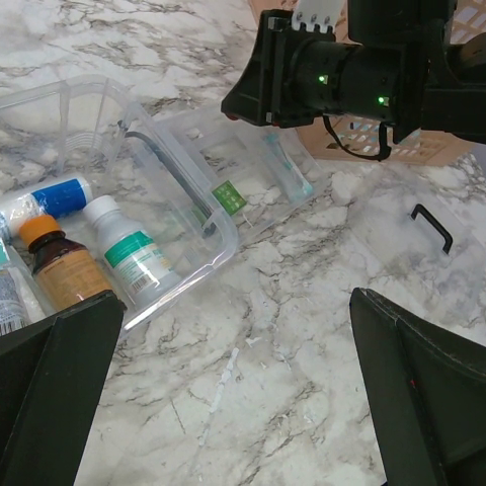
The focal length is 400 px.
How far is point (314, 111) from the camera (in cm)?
39.7
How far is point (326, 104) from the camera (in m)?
0.34
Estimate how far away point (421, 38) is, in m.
0.27
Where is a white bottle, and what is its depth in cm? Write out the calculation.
Location: (136, 260)
Endpoints: (107, 261), (147, 234)
Apparent size = sqrt((147 - 107)^2 + (261 - 234)^2) = 48 px
Real size ≈ 3.8 cm
Distance from the camera = focal length * real size / apparent size = 400 * 3.8 / 48 = 31.7 cm
